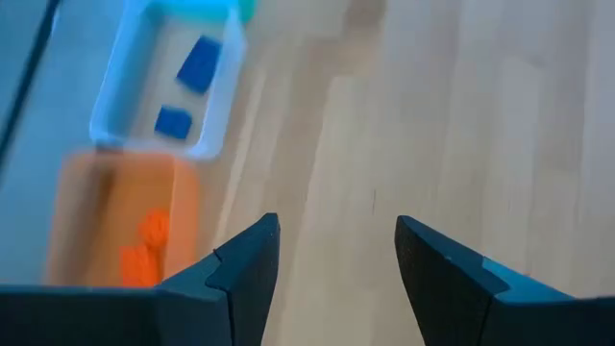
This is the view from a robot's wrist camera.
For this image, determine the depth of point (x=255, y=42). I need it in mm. Somewhere near 404 mm.
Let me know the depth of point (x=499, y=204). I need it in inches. The camera is 13.1 in from point (x=499, y=204).
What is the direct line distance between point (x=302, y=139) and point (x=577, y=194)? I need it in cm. Best guess: 30.2 cm.
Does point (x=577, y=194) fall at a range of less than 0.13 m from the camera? no
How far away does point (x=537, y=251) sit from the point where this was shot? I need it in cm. 31.9 cm.
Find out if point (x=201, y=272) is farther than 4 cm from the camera yes
